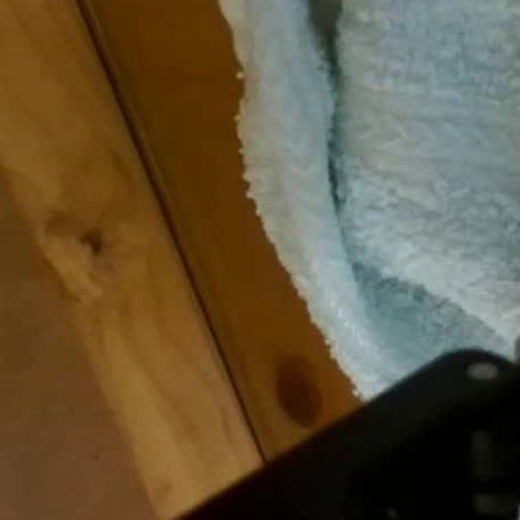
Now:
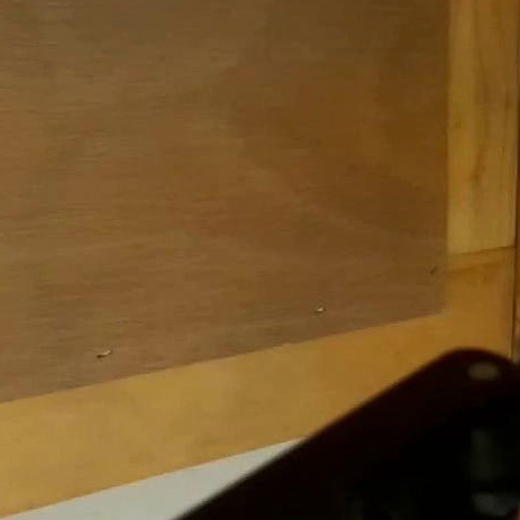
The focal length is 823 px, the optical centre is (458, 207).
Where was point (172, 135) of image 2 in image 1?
out of view
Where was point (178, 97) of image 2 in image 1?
out of view
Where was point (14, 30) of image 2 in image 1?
out of view
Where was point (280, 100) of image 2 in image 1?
out of view
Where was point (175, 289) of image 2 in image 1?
out of view
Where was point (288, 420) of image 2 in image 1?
out of view
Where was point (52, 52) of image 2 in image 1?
out of view
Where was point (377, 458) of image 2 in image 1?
on the gripper
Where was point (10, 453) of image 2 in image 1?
out of view
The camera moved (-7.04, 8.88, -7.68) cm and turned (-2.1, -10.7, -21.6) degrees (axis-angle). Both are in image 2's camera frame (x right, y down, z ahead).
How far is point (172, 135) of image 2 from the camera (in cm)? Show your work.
Match in image 1: out of view, so can't triangulate
Depth by eye ≈ 30.3 cm
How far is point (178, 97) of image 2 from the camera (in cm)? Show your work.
Match in image 1: out of view, so can't triangulate
Depth by eye ≈ 30.1 cm
